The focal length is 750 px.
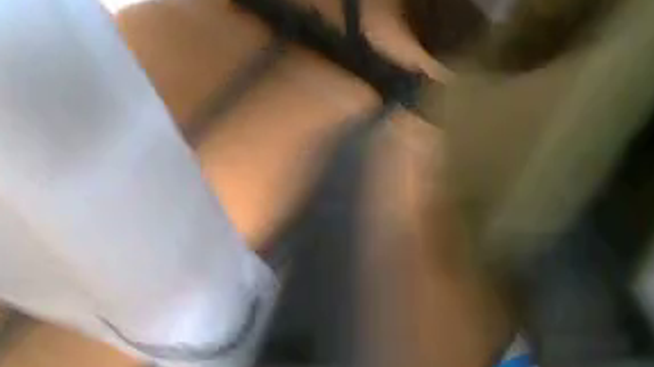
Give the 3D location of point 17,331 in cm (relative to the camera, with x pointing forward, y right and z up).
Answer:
(75.8, -30.8, -14.6)

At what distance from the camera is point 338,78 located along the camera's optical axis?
885mm

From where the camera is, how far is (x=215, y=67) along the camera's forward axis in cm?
89.8

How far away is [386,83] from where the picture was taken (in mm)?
848

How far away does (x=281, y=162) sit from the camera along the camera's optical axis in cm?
84.5

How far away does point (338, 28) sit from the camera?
879mm

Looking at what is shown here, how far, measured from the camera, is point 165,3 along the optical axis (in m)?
0.94

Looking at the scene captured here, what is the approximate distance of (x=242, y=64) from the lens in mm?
898

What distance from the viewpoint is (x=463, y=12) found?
2.436ft

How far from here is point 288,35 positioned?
0.90m
